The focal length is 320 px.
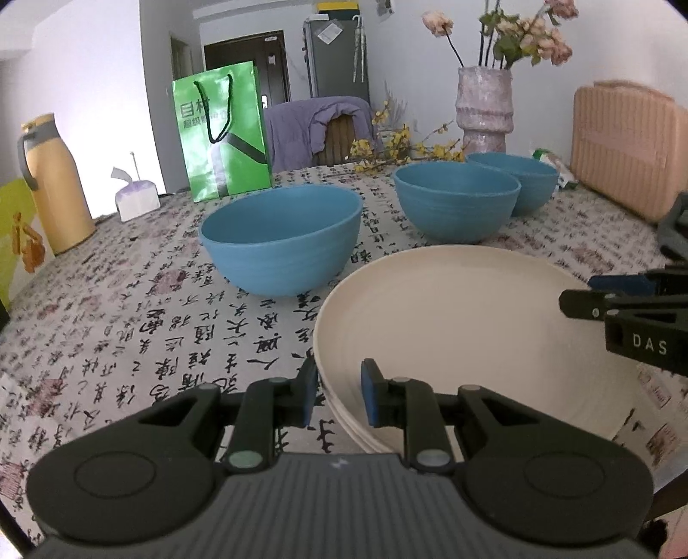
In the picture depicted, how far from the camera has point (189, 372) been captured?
8.69 inches

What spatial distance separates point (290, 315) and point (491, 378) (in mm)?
167

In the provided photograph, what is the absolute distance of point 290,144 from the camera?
3.953 feet

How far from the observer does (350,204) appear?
301mm

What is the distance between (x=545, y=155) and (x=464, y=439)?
0.70m

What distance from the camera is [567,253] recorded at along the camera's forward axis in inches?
12.64

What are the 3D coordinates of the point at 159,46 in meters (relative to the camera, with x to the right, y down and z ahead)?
(-1.817, -2.411, 2.150)

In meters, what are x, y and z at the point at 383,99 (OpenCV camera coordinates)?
(0.370, -1.621, 2.428)

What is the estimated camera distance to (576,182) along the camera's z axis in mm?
539

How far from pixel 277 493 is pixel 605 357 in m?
0.21

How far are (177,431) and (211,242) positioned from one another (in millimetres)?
194

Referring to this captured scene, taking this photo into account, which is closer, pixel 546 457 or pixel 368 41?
pixel 546 457

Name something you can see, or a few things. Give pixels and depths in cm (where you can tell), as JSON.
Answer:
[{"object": "tissue box", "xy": [136, 200], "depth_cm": 59.9}, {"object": "peach case", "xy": [628, 146]}, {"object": "yellow thermos", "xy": [52, 185]}, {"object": "green paper bag", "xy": [222, 133], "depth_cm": 56.6}]

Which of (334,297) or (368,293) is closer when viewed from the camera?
(334,297)

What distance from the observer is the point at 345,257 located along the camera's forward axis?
0.890ft

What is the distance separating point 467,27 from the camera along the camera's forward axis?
3.311ft

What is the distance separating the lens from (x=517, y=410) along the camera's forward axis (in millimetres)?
72

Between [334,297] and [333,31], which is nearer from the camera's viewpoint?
[334,297]
